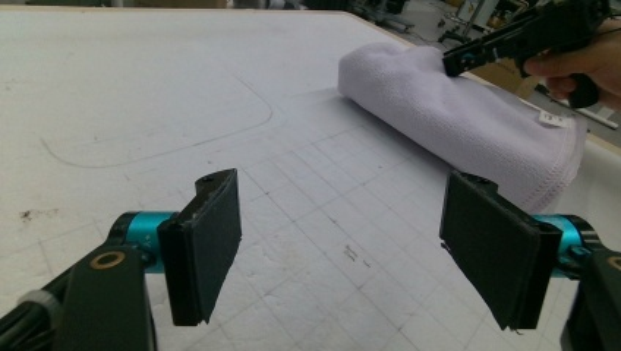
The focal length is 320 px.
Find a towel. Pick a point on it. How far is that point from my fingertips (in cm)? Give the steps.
Where the fingertips would meet: pixel (337, 196), depth ≈ 11.4 cm
Towel: pixel (466, 120), depth ≈ 22.7 cm
Forward = object depth − fingertip depth = 22.7 − 11.4 = 11.3 cm
Right of the fingertips ≈ 10.2 cm
Down from the fingertips ≈ -4.7 cm
Straight-line distance = √(forward² + right² + down²) = √(11.3² + 10.2² + (-4.7)²) = 15.9 cm
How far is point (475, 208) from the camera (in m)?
0.09
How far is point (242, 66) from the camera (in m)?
0.30
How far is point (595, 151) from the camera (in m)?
0.35
